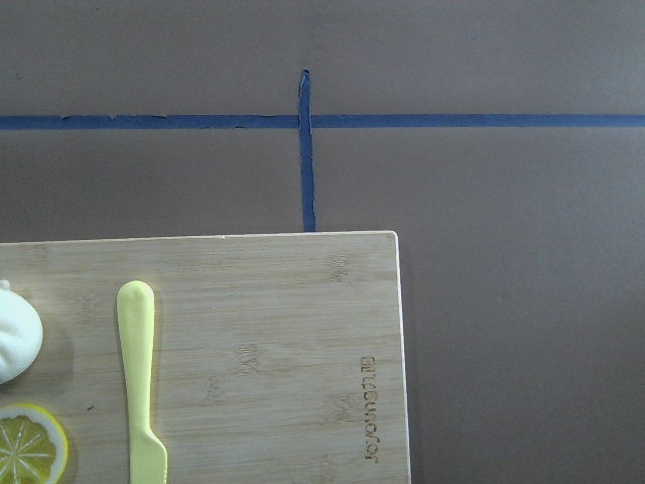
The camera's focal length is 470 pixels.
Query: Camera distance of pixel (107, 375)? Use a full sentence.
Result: Pixel (107, 375) sits 0.301m from the camera.
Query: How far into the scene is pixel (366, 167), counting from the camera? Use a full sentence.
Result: Measured from the camera, pixel (366, 167) is 0.347m away.
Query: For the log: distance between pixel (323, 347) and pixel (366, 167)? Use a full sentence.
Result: The 3D distance between pixel (323, 347) and pixel (366, 167) comes to 0.134m.
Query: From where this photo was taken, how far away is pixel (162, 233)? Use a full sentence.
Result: Measured from the camera, pixel (162, 233) is 0.327m away.
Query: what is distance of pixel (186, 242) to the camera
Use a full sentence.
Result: In camera coordinates, pixel (186, 242) has a depth of 0.314m.
